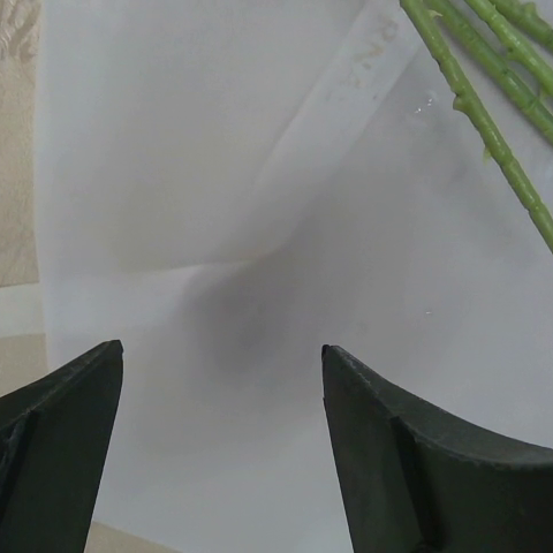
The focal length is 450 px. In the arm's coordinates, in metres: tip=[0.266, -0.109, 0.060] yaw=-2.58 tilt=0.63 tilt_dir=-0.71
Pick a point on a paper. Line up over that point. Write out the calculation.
Paper: pixel (232, 227)
Going straight down, the gripper lands at: (248, 310)
Offset right in the picture ≈ -0.007 m
Offset up in the picture ≈ 0.035 m
Picture right, in the arm's axes = (cos(yaw), sin(yaw)) = (cos(-2.58), sin(-2.58)) = (-0.846, -0.533)
Picture up, in the arm's axes = (-sin(yaw), cos(yaw)) = (0.533, -0.846)
Move = offset right · picture right + offset up · picture up = -0.007 · (-0.846, -0.533) + 0.035 · (0.533, -0.846) = (0.025, -0.026) m
Target = tip + move = (0.266, -0.109) + (0.025, -0.026) = (0.291, -0.135) m
Length of the move = √(0.025² + (-0.026)²) = 0.036 m
Lined up before the move (within 0.02 m)? 0.036 ≥ 0.02, so no
